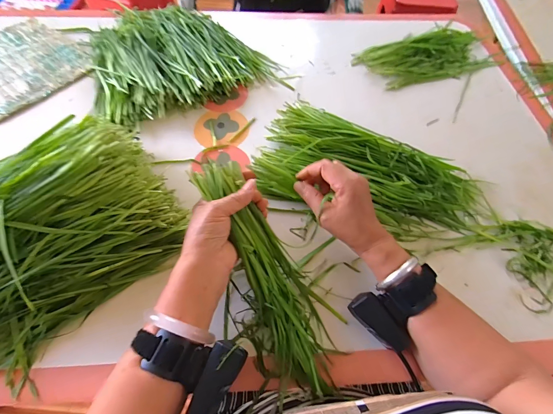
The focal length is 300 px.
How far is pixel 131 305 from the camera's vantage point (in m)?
0.38

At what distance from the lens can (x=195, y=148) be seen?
506 mm

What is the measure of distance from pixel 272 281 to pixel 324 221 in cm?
9.2

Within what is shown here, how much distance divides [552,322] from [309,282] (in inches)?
12.36

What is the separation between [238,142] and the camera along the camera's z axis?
1.698 ft

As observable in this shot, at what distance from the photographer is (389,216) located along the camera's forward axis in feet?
1.42

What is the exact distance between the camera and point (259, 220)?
1.241ft

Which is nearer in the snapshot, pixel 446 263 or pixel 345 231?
pixel 345 231

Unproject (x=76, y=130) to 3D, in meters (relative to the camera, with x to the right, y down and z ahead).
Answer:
(-0.229, -0.088, 0.346)

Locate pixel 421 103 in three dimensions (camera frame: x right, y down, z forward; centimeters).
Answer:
(27.8, -19.8, 57.8)

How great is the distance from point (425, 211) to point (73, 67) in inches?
27.48

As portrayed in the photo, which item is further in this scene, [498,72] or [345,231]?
[498,72]

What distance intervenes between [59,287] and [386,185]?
0.45 m

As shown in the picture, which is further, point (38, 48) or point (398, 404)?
point (38, 48)

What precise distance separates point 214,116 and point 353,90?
0.947 ft

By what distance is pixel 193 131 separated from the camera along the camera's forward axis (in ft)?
1.73

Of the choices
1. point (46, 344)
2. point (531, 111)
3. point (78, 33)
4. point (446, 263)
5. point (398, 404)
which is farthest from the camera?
point (78, 33)

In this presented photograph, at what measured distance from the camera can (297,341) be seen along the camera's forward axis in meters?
0.34

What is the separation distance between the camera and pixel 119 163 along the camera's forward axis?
1.162 feet

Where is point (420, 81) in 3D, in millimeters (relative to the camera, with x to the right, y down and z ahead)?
(286, -250, 598)

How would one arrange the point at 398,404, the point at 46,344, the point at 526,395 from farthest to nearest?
the point at 46,344 → the point at 526,395 → the point at 398,404

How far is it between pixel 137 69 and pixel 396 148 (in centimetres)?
45.4

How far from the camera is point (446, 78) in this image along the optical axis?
0.61 m
